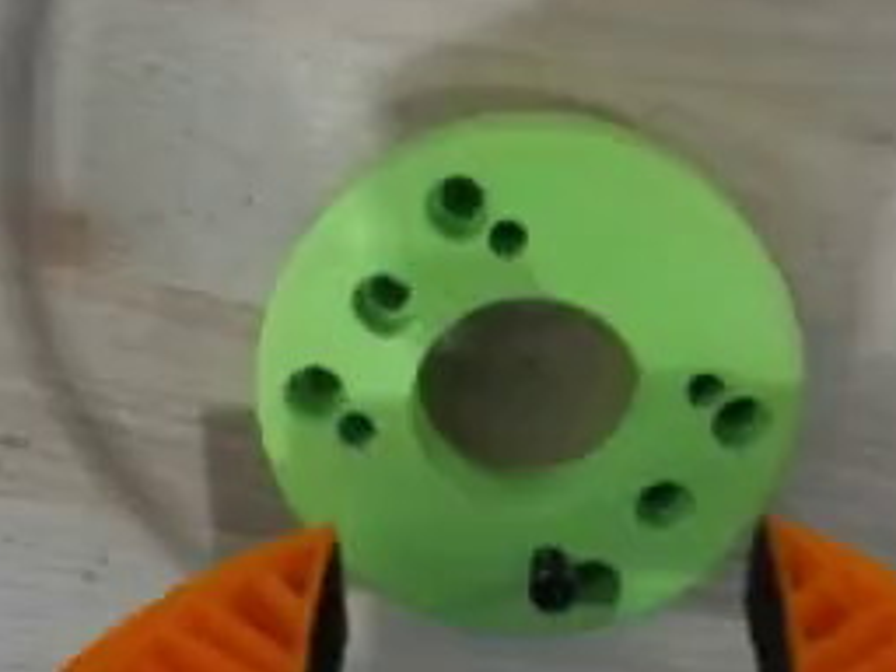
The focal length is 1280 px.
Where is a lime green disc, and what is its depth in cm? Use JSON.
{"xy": [544, 474], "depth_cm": 22.6}
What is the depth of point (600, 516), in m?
0.216
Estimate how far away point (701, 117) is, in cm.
20.5
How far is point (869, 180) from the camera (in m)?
0.209
